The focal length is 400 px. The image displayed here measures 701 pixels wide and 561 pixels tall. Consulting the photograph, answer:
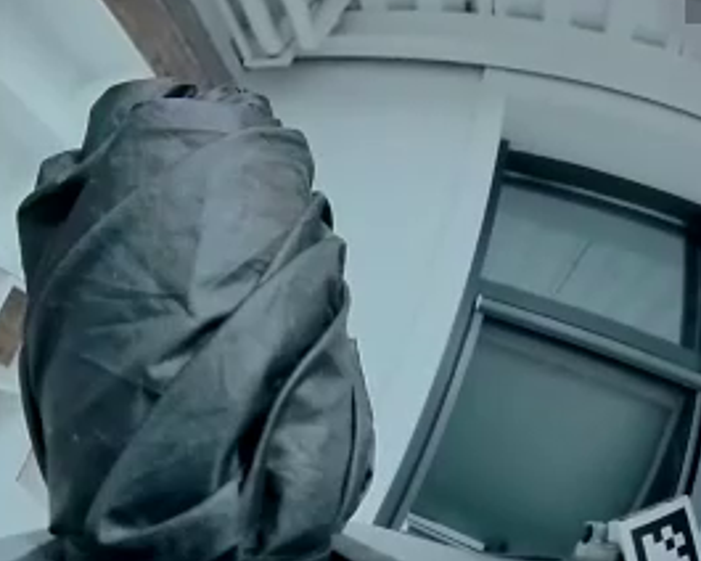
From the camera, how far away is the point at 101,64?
892 millimetres

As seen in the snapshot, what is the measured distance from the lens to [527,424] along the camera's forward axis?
139.0 cm

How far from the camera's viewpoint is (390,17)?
64.42 inches

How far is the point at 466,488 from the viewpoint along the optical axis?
1.349 meters

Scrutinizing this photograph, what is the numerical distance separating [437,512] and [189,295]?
152.0 centimetres

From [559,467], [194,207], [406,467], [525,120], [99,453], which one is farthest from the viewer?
[525,120]

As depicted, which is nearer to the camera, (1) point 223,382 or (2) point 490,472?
(1) point 223,382

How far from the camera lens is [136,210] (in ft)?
0.289

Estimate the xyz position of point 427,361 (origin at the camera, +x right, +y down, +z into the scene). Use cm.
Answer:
(20.5, 20.7, 108.4)

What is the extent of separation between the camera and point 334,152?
4.954ft

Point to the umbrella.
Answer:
[197, 345]

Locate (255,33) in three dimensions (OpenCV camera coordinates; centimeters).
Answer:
(-30.5, -97.1, 143.9)

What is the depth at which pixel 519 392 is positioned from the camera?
4.675ft

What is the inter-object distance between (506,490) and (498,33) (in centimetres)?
163.9

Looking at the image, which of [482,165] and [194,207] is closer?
[194,207]

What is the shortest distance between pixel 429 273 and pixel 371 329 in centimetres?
23.4

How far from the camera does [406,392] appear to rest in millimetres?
1050

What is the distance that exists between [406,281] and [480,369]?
49.7cm
